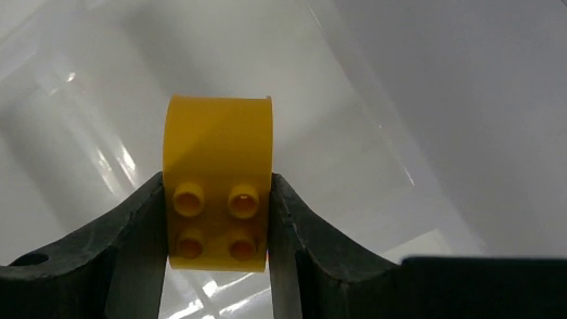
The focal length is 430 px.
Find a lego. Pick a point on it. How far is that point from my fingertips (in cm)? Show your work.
Where the fingertips would meet: at (218, 184), depth ≈ 14.9 cm
Lego: at (219, 138), depth ≈ 12.9 cm
Ahead = object depth - fingertip depth = 12.9 - 14.9 = -2.0 cm
Right of the fingertips ≈ 0.1 cm
Down from the fingertips ≈ -1.6 cm
Total distance = sqrt(ahead^2 + right^2 + down^2) = sqrt((-2.0)^2 + 0.1^2 + (-1.6)^2) = 2.6 cm
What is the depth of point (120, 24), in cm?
25.1
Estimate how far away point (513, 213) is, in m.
0.248
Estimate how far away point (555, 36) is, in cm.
22.7
